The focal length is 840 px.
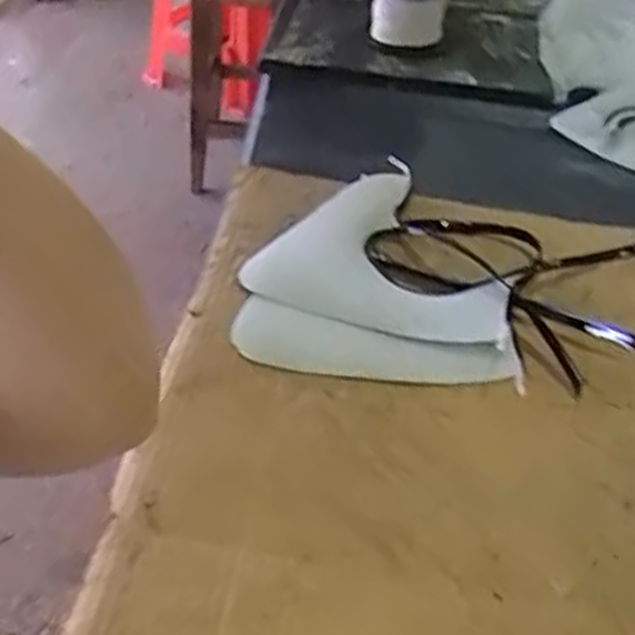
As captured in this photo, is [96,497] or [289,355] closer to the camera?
[289,355]

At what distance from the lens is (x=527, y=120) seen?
2.426ft

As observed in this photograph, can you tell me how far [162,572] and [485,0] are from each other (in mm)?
766

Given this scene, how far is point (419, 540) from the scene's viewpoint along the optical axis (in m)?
0.407

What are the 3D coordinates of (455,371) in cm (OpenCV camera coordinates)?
(8.1, 3.1, 49.1)

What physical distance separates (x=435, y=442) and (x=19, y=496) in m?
0.957

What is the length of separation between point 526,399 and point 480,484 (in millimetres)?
77

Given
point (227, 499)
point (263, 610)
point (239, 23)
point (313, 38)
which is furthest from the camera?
point (239, 23)

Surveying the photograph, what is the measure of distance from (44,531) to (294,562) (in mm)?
940

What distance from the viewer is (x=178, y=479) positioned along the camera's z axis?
0.422m

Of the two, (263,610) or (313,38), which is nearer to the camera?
(263,610)

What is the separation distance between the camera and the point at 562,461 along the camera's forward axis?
17.98 inches

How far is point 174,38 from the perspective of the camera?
221.6 centimetres

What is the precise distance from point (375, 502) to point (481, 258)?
0.206 metres

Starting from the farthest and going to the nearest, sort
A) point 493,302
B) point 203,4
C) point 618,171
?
point 203,4
point 618,171
point 493,302

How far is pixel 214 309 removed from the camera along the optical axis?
0.533 meters

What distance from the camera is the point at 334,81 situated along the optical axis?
30.07 inches

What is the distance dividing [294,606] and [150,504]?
0.087 metres

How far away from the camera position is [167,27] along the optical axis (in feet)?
7.363

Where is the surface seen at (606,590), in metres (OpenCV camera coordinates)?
(0.136, 0.128, 0.398)

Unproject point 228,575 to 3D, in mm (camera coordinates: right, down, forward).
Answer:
(-40, 117, 386)

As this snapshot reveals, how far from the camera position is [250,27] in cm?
202.1

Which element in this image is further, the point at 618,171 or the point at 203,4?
the point at 203,4
